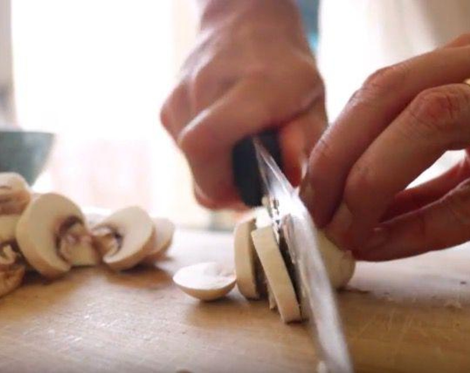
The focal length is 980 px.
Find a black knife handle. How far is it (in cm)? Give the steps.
Pixel: (250, 166)
Endpoints: (243, 201), (264, 131)
Apparent size = √((264 - 243)² + (201 - 131)²) = 73 px
Physical size ≈ 3.8 cm
Depth = focal length × physical size / apparent size = 980 × 3.8 / 73 = 51.0 cm
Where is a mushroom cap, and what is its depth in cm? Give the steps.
Pixel: (277, 273)
Endpoints: (260, 228), (293, 320)
Apparent size = √((293 - 260)² + (320 - 228)²) = 98 px
Physical size ≈ 4.1 cm
Depth = focal length × physical size / apparent size = 980 × 4.1 / 98 = 41.0 cm
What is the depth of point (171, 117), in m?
0.555
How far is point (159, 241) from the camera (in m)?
0.542
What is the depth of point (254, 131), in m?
0.503
